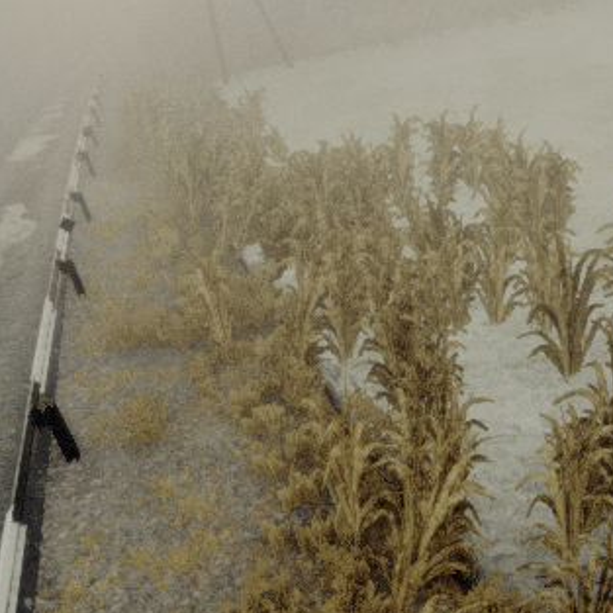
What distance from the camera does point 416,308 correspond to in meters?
7.45

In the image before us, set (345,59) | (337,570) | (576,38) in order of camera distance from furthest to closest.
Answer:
(345,59) → (576,38) → (337,570)

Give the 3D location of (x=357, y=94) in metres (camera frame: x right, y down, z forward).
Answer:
(2.08, -8.88, 25.85)

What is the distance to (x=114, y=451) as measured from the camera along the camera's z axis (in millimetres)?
7956

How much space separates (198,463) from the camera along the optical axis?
7.44 meters

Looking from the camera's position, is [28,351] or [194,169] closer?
[28,351]

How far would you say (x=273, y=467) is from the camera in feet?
22.8

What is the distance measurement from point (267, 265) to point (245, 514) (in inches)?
206

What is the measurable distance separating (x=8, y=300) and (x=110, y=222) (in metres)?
4.21

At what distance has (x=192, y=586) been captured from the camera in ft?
19.6

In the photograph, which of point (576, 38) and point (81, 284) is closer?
point (81, 284)

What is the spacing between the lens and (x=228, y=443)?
763 centimetres

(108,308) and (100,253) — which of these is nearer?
(108,308)

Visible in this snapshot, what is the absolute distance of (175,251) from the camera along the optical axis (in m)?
12.9

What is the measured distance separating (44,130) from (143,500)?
28.5 meters

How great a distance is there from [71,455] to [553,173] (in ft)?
28.4

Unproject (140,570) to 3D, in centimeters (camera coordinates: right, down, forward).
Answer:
(-165, 259, 627)

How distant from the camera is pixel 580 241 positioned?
11.0 m

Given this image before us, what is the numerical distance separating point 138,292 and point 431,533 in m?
8.29

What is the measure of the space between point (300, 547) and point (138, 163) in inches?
621

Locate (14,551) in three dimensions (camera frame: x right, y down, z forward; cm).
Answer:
(-266, 221, 573)

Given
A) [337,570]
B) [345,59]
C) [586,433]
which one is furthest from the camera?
[345,59]

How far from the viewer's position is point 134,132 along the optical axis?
2257cm
